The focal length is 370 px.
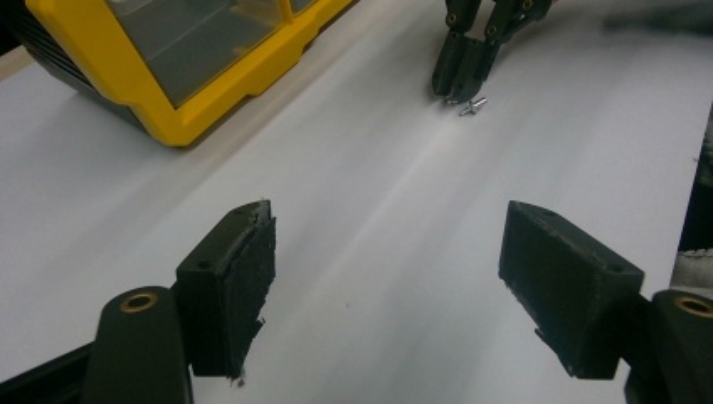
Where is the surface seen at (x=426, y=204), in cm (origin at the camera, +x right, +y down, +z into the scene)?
(4.1, 0.1, 21.7)

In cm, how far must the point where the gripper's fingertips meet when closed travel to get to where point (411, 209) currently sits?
10.5

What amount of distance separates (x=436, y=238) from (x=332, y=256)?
2.33 inches

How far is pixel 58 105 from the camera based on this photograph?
298 millimetres

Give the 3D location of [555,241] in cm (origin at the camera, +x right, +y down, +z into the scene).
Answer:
(4.4, 0.9, 8.1)

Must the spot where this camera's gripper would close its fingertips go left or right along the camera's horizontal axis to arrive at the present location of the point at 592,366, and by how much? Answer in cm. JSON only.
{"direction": "right", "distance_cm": 3.8}

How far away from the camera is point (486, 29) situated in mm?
227

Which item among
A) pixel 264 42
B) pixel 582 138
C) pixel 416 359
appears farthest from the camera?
pixel 264 42

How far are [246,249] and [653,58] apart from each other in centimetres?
33.2

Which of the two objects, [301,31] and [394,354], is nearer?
[394,354]

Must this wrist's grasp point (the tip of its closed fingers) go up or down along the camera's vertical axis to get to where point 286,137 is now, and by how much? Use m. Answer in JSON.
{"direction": "up", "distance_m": 0.053}

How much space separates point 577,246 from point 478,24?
28.7 centimetres

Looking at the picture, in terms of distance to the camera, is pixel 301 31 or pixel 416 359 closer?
pixel 416 359

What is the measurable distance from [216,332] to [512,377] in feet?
0.478

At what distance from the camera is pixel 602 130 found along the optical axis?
0.775 feet

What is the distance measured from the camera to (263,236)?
0.088 m

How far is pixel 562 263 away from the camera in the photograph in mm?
78

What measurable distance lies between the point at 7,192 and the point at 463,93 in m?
0.320

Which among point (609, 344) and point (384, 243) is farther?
point (384, 243)

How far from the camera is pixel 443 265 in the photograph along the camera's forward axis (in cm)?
19.6

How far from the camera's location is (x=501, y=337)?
17.3cm

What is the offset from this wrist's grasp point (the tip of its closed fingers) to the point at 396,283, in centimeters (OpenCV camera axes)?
(1.1, 3.5, 7.9)

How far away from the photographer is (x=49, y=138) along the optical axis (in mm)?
277

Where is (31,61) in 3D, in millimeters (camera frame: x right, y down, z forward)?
(-300, -130, 334)

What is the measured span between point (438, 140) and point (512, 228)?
15.2 centimetres

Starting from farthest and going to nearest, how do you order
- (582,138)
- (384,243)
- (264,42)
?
1. (264,42)
2. (582,138)
3. (384,243)

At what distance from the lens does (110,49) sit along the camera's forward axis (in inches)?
7.20
